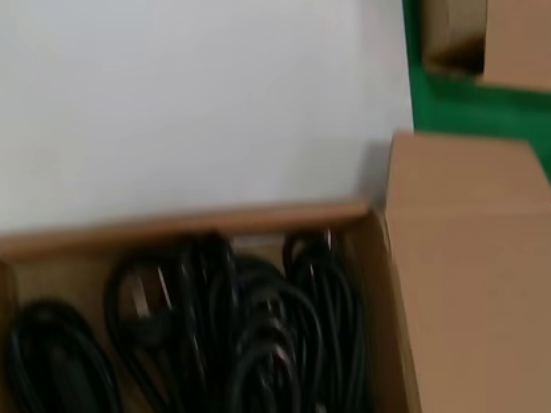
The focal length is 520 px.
Question: Is distance camera to the spot at pixel [31, 181] smaller than 10 centimetres?
Answer: No.

Question: please estimate depth for the spot at pixel [349, 21]
Answer: 33.8 centimetres.

Question: Could you figure out which of the spot at pixel [98, 397] and the spot at pixel [341, 276] is farther away?
Answer: The spot at pixel [341, 276].

